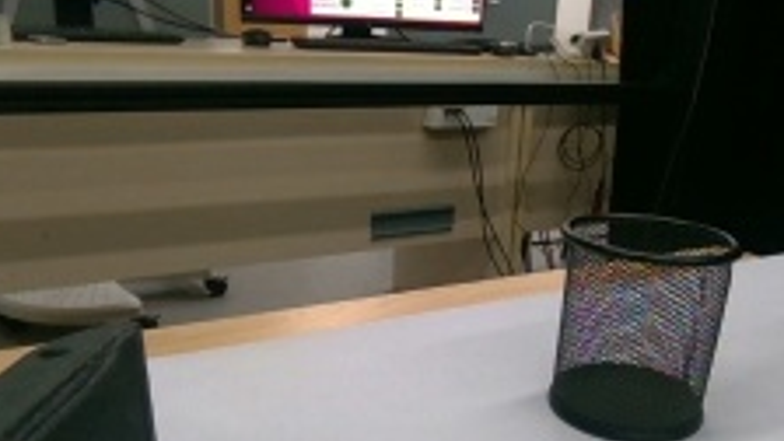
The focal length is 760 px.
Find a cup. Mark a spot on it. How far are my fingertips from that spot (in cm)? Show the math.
Where the fingertips would meet: at (503, 351), depth ~ 11.4 cm
Cup: at (645, 260), depth ~ 34.6 cm
Forward = object depth - fingertip depth = 34.6 - 11.4 = 23.2 cm
Right of the fingertips ~ 8.4 cm
Down from the fingertips ~ -2.6 cm
Straight-line distance = sqrt(forward**2 + right**2 + down**2) = sqrt(23.2**2 + 8.4**2 + (-2.6)**2) = 24.8 cm
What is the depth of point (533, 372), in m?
0.457
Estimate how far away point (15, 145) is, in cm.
128.8
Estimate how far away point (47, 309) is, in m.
1.843
